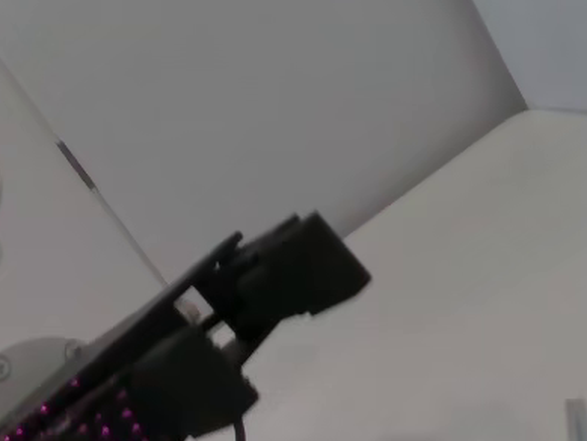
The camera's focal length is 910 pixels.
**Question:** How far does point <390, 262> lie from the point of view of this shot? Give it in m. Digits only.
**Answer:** 0.743

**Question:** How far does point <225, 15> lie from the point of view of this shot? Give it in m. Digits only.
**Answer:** 0.721

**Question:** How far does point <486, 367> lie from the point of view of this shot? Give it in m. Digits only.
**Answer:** 0.551

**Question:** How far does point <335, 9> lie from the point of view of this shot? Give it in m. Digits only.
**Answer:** 0.751

